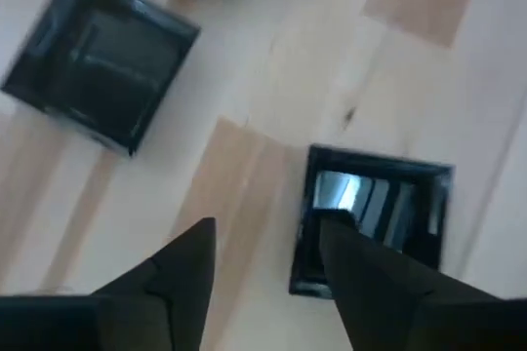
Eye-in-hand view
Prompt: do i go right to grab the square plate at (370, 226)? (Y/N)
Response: Y

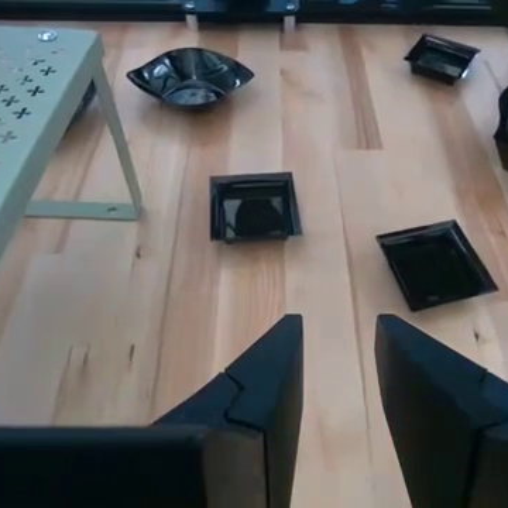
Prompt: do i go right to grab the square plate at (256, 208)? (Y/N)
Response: N

